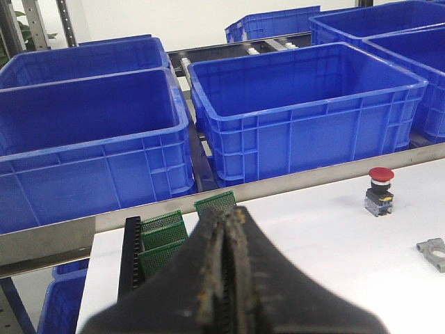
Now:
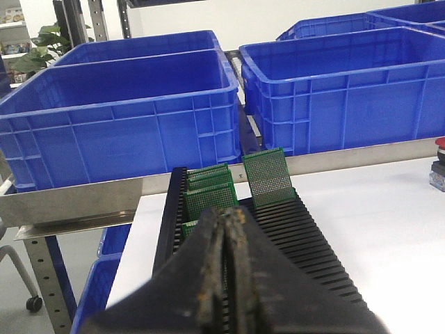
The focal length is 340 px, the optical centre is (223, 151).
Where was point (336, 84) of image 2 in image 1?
[280, 117]
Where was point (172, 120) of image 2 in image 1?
[122, 160]
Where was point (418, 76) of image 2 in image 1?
[354, 106]
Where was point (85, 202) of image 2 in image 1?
[36, 244]
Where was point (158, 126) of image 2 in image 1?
[108, 167]
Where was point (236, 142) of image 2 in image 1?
[188, 173]
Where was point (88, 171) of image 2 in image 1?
[36, 213]
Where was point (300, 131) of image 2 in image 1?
[250, 160]
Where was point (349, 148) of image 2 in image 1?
[294, 172]
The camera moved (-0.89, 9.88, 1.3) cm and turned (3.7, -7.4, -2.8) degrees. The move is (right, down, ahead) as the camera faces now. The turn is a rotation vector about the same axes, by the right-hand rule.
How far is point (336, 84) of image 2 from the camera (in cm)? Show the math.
In image 1: (280, 117)
Lens distortion: small
Corrected for the turn = (280, 117) rotated by (-3.7, 7.4, 2.8) degrees = (327, 142)
Parallax in y = 142 − 84 = 58 px
Pixels from centre = 142 − 151 = -9 px
Depth = (focal length × move down − pixels from centre × move ahead) / parallax = (340 × 9.88 − (-9) × 1.3) / 58 = (3359.2 − (-11.7)) / 58 = 3370.9 / 58 = 58.1 cm
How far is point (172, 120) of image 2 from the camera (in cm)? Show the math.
In image 1: (122, 160)
Lens distortion: small
Corrected for the turn = (122, 160) rotated by (-3.7, 7.4, 2.8) degrees = (167, 178)
Parallax in y = 178 − 120 = 58 px
Pixels from centre = 178 − 151 = 27 px
Depth = (focal length × move down − pixels from centre × move ahead) / parallax = (340 × 9.88 − 27 × 1.3) / 58 = (3359.2 − 35.1) / 58 = 3324.1 / 58 = 57.3 cm
